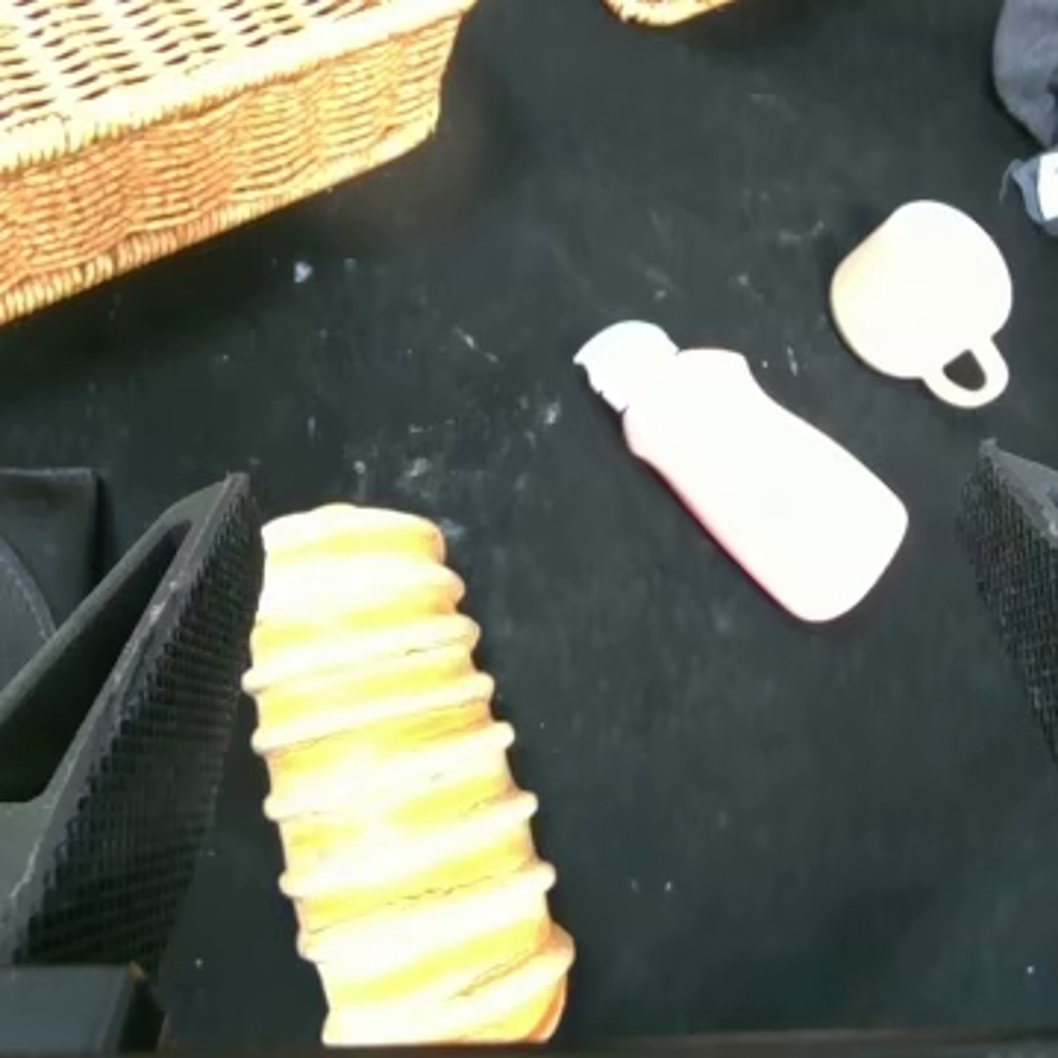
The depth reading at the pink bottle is 30cm.
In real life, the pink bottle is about 11cm long.
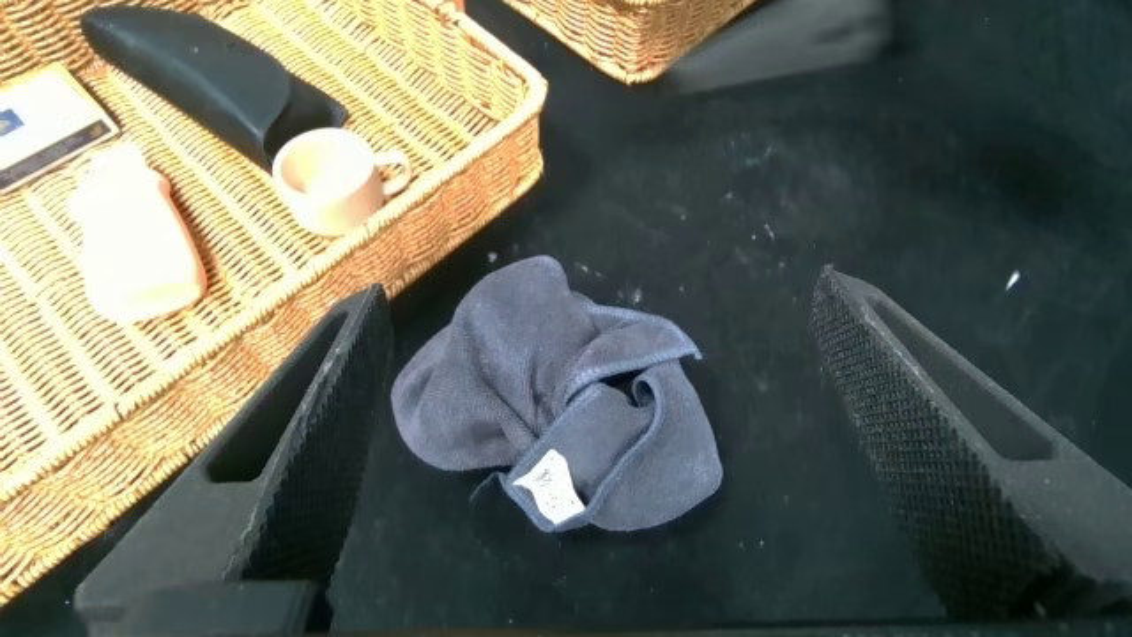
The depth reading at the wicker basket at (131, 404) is 24cm.
